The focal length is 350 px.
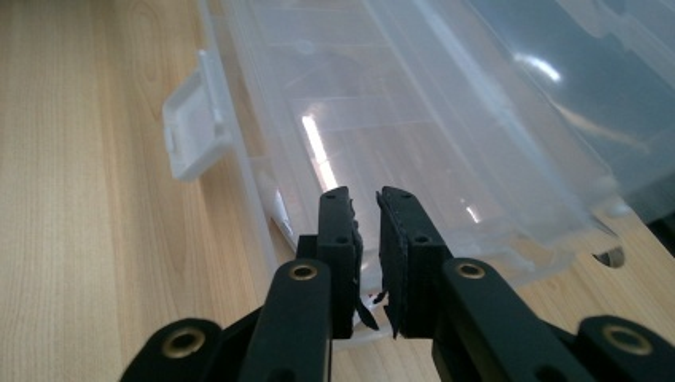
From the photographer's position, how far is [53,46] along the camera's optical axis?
310 millimetres

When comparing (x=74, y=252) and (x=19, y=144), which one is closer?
(x=74, y=252)

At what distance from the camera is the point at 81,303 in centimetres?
21.0

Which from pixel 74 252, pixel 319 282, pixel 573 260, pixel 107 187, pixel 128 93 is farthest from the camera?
pixel 573 260

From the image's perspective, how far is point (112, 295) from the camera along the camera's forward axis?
0.711 ft

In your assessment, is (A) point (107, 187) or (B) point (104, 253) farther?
(A) point (107, 187)

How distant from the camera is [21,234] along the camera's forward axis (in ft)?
0.727

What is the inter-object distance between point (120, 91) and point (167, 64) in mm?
55

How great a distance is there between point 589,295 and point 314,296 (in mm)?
357

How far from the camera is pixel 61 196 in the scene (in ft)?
0.790

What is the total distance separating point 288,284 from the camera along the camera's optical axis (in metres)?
0.066

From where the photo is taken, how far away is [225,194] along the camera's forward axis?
274 millimetres

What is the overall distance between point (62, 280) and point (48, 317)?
0.86 inches

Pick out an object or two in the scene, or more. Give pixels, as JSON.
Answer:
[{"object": "box", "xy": [414, 136]}]

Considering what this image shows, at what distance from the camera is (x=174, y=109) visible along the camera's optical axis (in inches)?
9.35

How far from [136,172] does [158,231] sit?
5.5 cm

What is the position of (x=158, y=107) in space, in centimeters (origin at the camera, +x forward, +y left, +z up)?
(30.5, 15.8, 7.4)

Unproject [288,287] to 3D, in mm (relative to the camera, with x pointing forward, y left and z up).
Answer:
(65, 9, -18)
